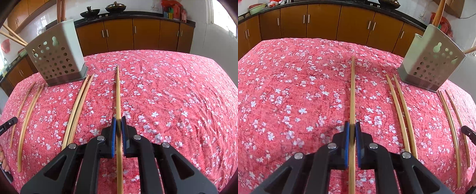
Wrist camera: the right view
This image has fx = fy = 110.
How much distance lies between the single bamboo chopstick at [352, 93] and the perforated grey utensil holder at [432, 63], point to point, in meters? 0.182
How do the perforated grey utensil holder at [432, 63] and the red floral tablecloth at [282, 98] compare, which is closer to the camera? red floral tablecloth
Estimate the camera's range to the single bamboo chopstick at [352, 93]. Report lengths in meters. 0.161
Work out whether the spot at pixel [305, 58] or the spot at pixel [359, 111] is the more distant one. spot at pixel [305, 58]
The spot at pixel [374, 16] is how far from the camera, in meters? 0.957
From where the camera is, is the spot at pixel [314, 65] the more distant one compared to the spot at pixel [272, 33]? Nope
